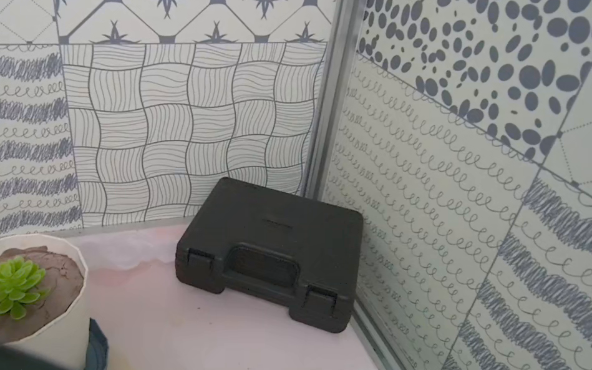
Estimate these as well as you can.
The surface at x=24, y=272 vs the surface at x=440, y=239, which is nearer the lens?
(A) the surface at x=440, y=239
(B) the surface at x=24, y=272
B
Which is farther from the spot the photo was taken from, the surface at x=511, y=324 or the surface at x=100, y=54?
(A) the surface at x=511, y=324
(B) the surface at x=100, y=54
B
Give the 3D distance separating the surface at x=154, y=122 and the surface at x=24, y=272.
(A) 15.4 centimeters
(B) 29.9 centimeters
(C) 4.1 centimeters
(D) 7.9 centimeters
B
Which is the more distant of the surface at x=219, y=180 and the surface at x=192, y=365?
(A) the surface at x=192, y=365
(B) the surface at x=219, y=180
B
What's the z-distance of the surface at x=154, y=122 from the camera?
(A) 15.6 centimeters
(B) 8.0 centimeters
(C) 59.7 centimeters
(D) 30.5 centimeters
C
